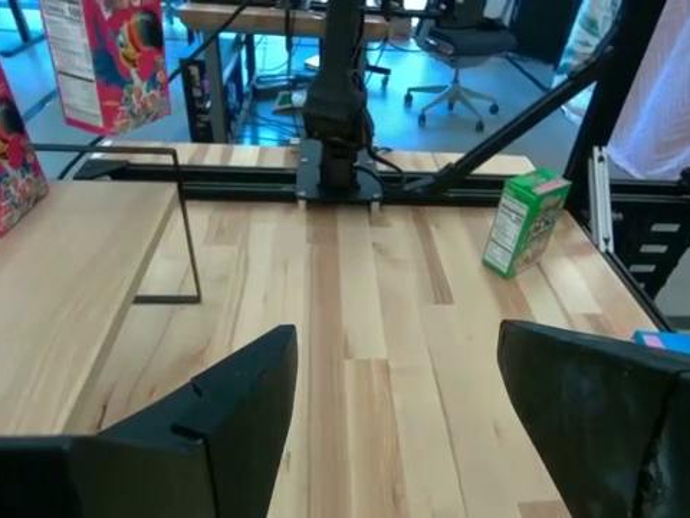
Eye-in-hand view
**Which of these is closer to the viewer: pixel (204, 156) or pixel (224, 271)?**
pixel (224, 271)

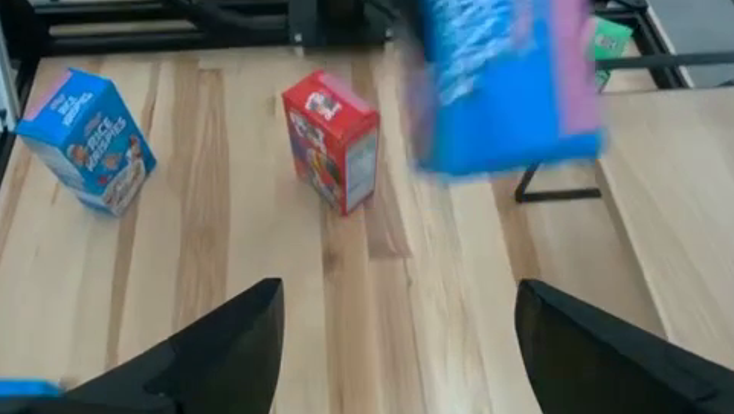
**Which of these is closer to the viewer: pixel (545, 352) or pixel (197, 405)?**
pixel (197, 405)

